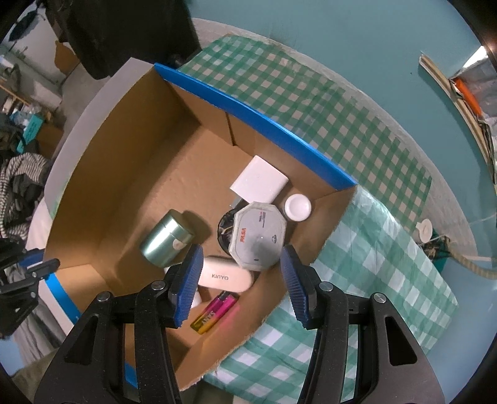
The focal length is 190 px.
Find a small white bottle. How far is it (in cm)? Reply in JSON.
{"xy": [297, 207], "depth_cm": 18.2}
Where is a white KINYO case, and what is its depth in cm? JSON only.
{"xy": [223, 276], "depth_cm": 20.0}
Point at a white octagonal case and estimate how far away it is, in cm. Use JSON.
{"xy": [259, 239], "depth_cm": 18.2}
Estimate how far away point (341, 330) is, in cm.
5.0
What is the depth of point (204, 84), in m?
0.138
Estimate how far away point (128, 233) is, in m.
0.244
